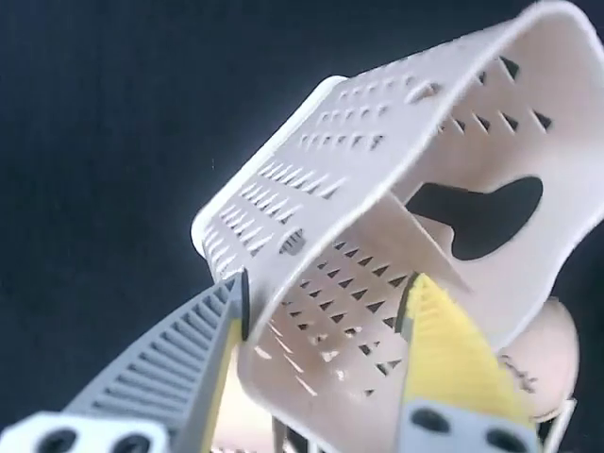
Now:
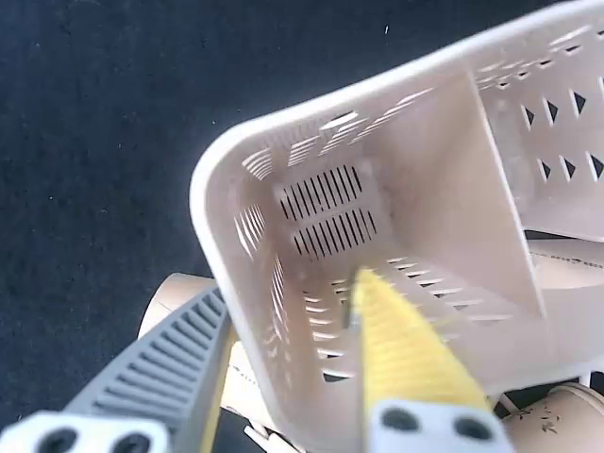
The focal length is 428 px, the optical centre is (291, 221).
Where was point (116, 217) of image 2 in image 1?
[119, 239]
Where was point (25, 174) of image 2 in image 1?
[43, 191]
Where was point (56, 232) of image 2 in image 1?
[62, 246]
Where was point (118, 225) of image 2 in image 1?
[120, 245]
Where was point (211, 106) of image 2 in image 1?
[216, 153]
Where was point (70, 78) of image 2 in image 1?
[96, 115]
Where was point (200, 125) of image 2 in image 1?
[205, 168]
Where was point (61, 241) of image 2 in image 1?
[66, 254]
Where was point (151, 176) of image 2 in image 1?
[155, 207]
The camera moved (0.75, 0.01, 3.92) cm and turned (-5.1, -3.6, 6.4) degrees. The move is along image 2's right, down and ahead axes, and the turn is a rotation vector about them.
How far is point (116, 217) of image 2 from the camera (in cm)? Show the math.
Same point in image 1: (119, 239)
Lens distortion: small
With the camera's turn undone = (119, 239) rotated by (5.1, 3.6, -6.4) degrees = (151, 218)
Shift in x = 151 − 116 = 35 px
Pixels from centre = 151 − 291 = -140 px
Depth = (focal length × move right − pixels from centre × move ahead) ÷ shift = (428 × 0.75 − (-140) × 3.92) ÷ 35 = (321 − (-548.8)) ÷ 35 = 869.8 ÷ 35 = 24.9 cm
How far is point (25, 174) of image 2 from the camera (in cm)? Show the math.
Same point in image 1: (43, 191)
Lens distortion: small
With the camera's turn undone = (43, 191) rotated by (5.1, 3.6, -6.4) degrees = (72, 180)
Shift in x = 72 − 25 = 47 px
Pixels from centre = 72 − 291 = -219 px
Depth = (focal length × move right − pixels from centre × move ahead) ÷ shift = (428 × 0.75 − (-219) × 3.92) ÷ 47 = (321 − (-858.48)) ÷ 47 = 1179.48 ÷ 47 = 25.1 cm
